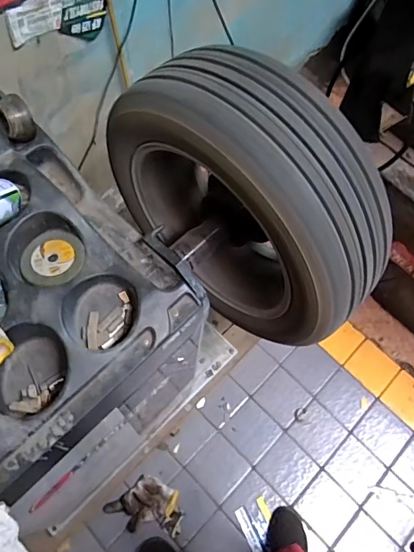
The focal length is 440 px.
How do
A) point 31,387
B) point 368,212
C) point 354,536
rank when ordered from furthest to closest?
point 354,536 > point 368,212 > point 31,387

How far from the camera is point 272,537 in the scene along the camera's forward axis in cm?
131.1

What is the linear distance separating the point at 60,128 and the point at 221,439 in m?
1.069

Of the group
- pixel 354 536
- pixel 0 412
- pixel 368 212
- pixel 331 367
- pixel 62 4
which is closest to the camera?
pixel 0 412

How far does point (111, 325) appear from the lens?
2.203 ft

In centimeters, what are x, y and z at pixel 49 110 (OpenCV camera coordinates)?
(-42.4, -44.3, 118.3)

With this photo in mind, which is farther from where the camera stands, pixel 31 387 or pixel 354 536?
pixel 354 536

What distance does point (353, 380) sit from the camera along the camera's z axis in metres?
1.517

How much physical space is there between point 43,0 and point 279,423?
1344mm

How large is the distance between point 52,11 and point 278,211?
76.7cm

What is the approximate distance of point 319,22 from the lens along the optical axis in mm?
1906

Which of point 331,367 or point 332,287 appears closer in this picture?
point 332,287

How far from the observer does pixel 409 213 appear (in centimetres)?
130.1

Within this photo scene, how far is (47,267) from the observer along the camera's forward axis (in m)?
0.665

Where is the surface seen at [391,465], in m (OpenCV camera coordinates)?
(0.593, 0.610, 1.419)

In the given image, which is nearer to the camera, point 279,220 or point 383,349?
point 279,220

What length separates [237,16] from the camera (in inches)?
61.69

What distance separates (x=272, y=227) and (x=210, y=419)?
0.943 m

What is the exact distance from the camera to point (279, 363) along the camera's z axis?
1530 mm

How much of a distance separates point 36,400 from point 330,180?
0.527 meters

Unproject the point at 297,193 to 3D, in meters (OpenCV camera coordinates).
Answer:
(0.131, -0.119, 0.637)

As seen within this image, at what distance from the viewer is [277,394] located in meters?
1.499

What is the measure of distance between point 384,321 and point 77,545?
4.135 feet
